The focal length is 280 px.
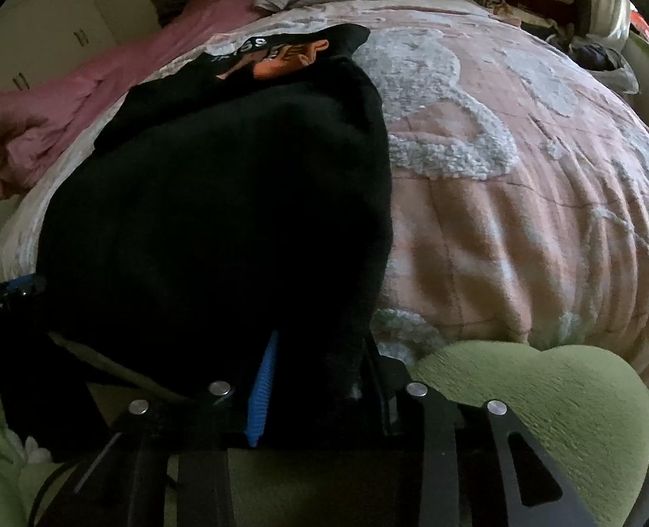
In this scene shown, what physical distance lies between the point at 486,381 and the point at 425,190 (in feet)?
0.307

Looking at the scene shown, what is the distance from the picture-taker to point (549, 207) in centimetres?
10.8

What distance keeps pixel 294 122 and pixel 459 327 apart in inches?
5.60

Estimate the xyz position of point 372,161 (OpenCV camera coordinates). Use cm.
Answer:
(2.3, -4.9, 12.3)

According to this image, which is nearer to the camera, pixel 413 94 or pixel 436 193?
pixel 436 193

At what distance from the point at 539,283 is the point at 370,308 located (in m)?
0.086

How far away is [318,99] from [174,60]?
2.207ft

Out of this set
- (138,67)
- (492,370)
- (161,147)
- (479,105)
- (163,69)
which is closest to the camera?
(492,370)

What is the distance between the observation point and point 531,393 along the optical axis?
7.8 centimetres

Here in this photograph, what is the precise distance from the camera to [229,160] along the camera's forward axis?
0.155 meters

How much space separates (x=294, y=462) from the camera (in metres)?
0.083

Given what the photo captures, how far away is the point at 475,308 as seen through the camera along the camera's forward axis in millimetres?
107

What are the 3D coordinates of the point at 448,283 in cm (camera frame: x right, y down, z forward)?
(5.5, 0.9, 11.3)

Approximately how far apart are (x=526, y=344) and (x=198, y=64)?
520 mm

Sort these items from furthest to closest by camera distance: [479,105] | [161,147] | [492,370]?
[161,147] → [479,105] → [492,370]

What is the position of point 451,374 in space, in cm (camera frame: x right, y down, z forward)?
(5.1, 4.4, 9.5)

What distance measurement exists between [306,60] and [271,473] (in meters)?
0.287

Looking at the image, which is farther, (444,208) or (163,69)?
(163,69)

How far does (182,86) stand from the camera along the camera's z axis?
253mm

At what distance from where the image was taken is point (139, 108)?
0.817 feet

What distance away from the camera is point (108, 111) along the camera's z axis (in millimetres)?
541

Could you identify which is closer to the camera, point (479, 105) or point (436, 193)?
point (436, 193)

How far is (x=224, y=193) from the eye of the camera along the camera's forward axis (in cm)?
14.5
